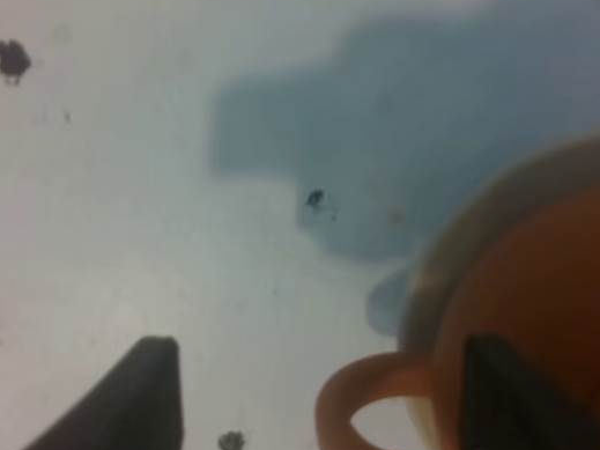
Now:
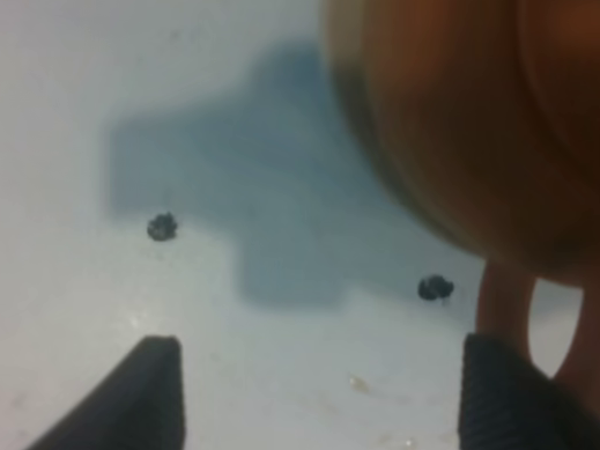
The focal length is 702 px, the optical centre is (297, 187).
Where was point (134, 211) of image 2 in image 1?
[211, 425]
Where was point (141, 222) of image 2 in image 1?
[215, 436]
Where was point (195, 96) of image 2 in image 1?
[281, 345]
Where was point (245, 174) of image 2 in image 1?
[310, 414]
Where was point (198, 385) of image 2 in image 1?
out of view
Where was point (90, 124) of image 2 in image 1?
[190, 350]
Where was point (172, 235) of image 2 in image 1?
out of view
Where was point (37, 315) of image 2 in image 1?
out of view
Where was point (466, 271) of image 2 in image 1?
out of view
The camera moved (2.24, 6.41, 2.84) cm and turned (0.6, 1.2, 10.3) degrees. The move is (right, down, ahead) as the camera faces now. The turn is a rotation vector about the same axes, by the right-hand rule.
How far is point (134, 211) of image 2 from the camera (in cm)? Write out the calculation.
Same point in image 1: (211, 425)
Lens distortion: small
Without the rotation = (211, 425) rotated by (-0.6, -1.2, -10.3) degrees = (241, 447)
Shift in y = 447 - 211 = 236 px
Pixels from centre = 447 - 187 = 260 px
Depth = (focal length × move down - pixels from centre × move ahead) / shift = (702 × 6.41 - 260 × 2.84) / 236 = (4499.82 - 738.4) / 236 = 3761.42 / 236 = 15.9 cm
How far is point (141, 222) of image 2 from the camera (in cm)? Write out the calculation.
Same point in image 1: (215, 436)
Lens distortion: small
Without the rotation = (215, 436) rotated by (-0.6, -1.2, -10.3) degrees = (247, 457)
Shift in y = 457 - 222 = 235 px
Pixels from centre = 457 - 187 = 270 px
Depth = (focal length × move down - pixels from centre × move ahead) / shift = (702 × 6.41 - 270 × 2.84) / 235 = (4499.82 - 766.8) / 235 = 3733.02 / 235 = 15.9 cm
